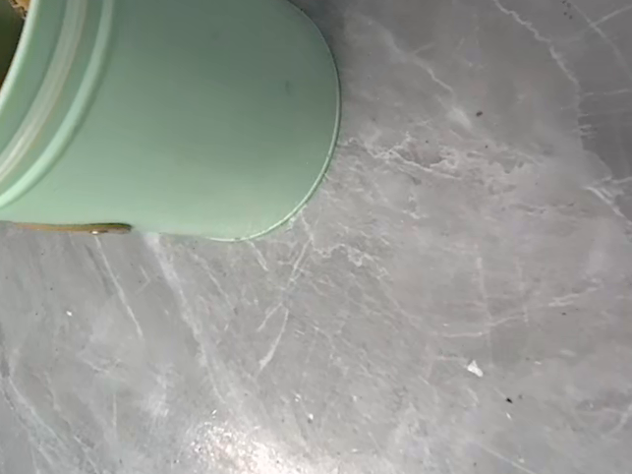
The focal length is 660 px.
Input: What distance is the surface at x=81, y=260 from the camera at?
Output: I'd estimate 32.8cm.
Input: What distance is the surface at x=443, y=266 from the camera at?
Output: I'd estimate 25.8cm.
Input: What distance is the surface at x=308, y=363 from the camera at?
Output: I'd estimate 27.7cm.
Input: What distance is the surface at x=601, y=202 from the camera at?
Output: I'd estimate 23.7cm.
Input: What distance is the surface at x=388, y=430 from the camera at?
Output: I'd estimate 26.3cm.
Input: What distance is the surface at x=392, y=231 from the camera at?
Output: I'd estimate 26.7cm.
